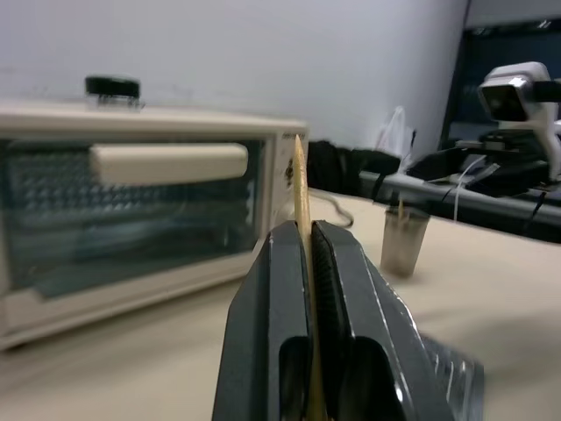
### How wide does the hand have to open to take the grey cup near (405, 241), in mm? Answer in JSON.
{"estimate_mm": 52}

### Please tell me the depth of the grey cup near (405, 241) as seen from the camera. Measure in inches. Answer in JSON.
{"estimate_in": 19}

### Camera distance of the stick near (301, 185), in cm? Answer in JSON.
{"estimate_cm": 11}

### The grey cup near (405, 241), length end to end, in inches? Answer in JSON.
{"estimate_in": 4}

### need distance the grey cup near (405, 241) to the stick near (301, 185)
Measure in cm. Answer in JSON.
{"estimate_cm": 40}

